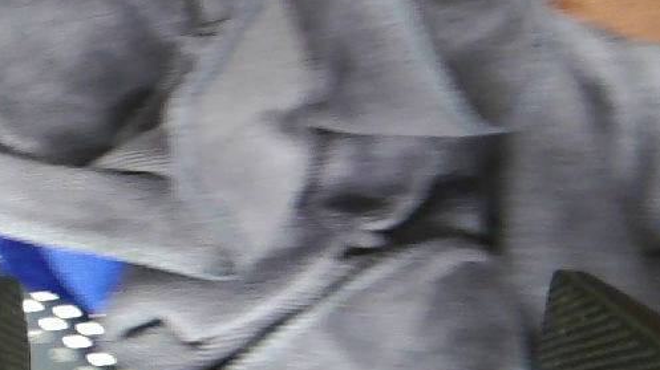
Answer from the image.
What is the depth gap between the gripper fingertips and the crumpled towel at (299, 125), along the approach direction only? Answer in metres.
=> Around 0.085 metres.
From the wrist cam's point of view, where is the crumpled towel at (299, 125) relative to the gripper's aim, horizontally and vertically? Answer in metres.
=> Right: 0.006 metres / up: 0.009 metres.
